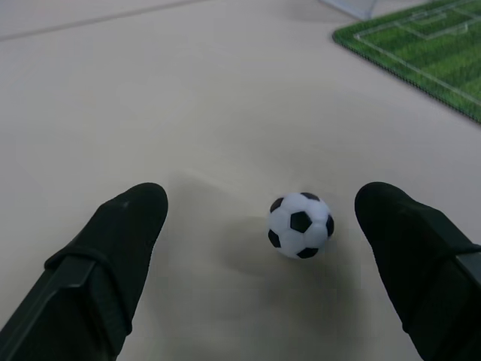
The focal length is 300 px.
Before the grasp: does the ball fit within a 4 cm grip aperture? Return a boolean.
True
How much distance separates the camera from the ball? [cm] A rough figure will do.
9
